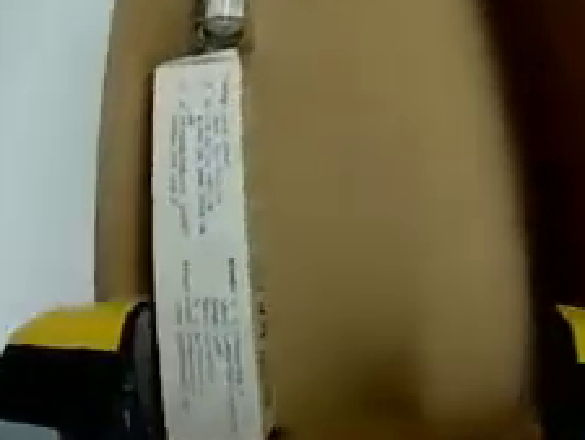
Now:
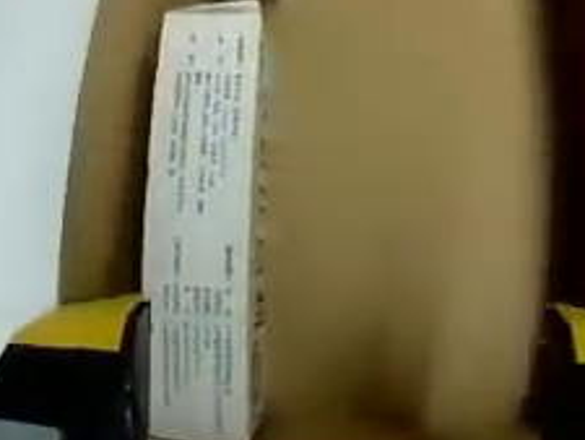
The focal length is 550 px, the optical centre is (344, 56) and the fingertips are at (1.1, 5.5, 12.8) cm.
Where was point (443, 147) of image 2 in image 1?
[414, 161]
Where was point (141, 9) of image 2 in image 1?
[141, 63]
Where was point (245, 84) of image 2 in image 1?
[231, 122]
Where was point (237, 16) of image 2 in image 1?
[219, 65]
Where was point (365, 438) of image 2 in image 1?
[375, 423]
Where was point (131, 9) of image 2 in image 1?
[134, 64]
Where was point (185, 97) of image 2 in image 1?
[181, 137]
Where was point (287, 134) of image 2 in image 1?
[271, 162]
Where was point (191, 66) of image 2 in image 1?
[182, 110]
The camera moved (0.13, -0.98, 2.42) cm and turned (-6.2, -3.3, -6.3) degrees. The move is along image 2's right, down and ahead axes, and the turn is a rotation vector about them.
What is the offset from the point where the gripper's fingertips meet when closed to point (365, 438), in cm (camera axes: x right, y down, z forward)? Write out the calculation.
In image 1: (375, 423)
Lens distortion: noticeable, but triangulation still works here
With the camera's turn undone = (375, 423) rotated by (6.2, 3.3, 6.3) degrees = (369, 346)
Disparity in y = 346 − 438 = -92 px
Pixels from centre = 346 − 56 = 290 px
Depth = (focal length × move down − pixels from centre × move ahead) ÷ disparity = (550 × (-0.98) − 290 × 2.42) ÷ (-92) = (-539 − 701.8) ÷ (-92) = -1240.8 ÷ (-92) = 13.5 cm
Right of the camera ≈ 0.6 cm
Down from the camera ≈ 11.4 cm
Offset = (right, down, depth) − fingertips = (0.6, 11.4, 13.5) − (1.1, 5.5, 12.8) = (-0.5, 5.9, 0.7) cm
Would the fingertips close on that exact spot? no
